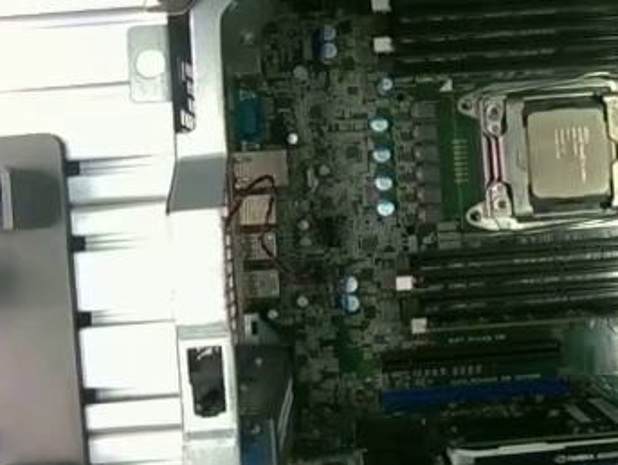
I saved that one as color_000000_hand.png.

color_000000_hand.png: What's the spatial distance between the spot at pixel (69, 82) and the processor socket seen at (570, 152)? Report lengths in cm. 26.1
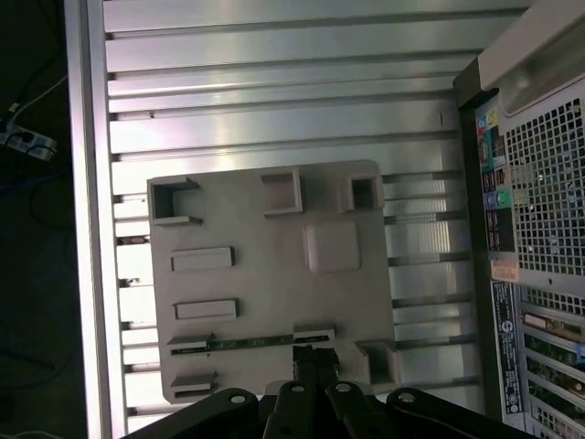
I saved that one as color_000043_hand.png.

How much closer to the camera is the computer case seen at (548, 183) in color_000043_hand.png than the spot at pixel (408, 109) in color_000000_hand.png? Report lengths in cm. 10.2
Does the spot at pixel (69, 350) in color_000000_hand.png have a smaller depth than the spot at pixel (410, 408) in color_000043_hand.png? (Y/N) N
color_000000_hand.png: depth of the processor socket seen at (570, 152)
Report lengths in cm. 34.4
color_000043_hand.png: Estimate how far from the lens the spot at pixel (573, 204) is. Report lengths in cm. 23.2
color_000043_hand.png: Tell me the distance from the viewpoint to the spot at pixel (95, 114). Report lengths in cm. 34.4
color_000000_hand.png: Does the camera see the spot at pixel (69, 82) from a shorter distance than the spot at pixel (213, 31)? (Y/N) N
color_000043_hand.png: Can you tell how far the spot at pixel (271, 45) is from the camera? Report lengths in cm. 35.1
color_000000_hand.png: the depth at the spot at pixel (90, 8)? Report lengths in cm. 37.7
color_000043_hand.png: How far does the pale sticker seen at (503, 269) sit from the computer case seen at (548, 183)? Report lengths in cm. 8.9
